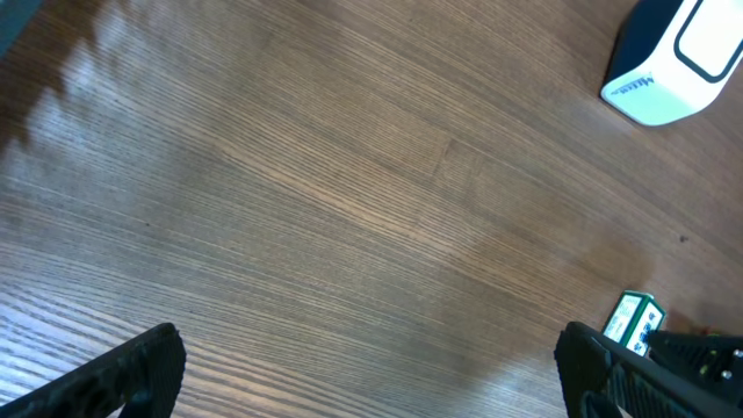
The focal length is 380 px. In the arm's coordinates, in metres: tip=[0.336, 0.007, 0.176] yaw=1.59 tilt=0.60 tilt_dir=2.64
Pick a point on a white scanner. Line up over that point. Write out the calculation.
White scanner: pixel (679, 41)
Going straight down, the gripper lands at: (286, 269)
Offset right in the image ~ 0.323 m
Offset up in the image ~ 0.198 m
Image right, in the arm's axes = (cos(yaw), sin(yaw)) = (cos(1.59), sin(1.59)) = (-0.019, 1.000)
Image up, in the arm's axes = (-sin(yaw), cos(yaw)) = (-1.000, -0.019)
Move = offset right * image right + offset up * image up = 0.323 * (-0.019, 1.000) + 0.198 * (-1.000, -0.019) = (-0.204, 0.319) m
New position = tip + move = (0.336, 0.007) + (-0.204, 0.319) = (0.132, 0.326) m
Length of the move = sqrt((-0.204)**2 + 0.319**2) = 0.379 m
Already lined up (within 0.02 m)? 0.379 >= 0.02, so no
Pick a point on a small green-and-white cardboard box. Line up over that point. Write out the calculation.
Small green-and-white cardboard box: pixel (639, 315)
Going straight down, the gripper lands at: (286, 269)
Offset right in the image ~ 0.332 m
Offset up in the image ~ -0.049 m
Image right, in the arm's axes = (cos(yaw), sin(yaw)) = (cos(1.59), sin(1.59)) = (-0.019, 1.000)
Image up, in the arm's axes = (-sin(yaw), cos(yaw)) = (-1.000, -0.019)
Move = offset right * image right + offset up * image up = 0.332 * (-0.019, 1.000) + (-0.049) * (-1.000, -0.019) = (0.043, 0.333) m
New position = tip + move = (0.336, 0.007) + (0.043, 0.333) = (0.379, 0.340) m
Length of the move = sqrt(0.043**2 + 0.333**2) = 0.336 m
Already lined up (within 0.02 m)? 0.336 >= 0.02, so no
